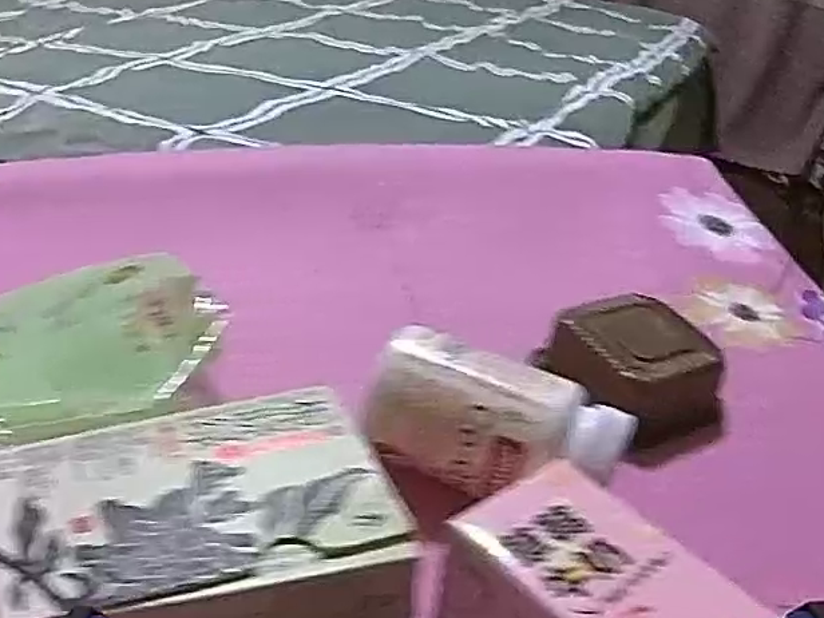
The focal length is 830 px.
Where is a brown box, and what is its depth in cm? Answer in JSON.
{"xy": [634, 349], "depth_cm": 32.2}
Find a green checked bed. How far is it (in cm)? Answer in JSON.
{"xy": [230, 50], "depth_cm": 136.2}
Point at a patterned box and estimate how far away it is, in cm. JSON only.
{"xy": [190, 526], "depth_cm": 21.9}
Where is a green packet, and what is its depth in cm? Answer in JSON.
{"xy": [44, 364], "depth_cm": 29.4}
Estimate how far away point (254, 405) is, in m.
0.264
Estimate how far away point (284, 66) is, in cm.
128.3
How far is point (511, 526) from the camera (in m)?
0.224
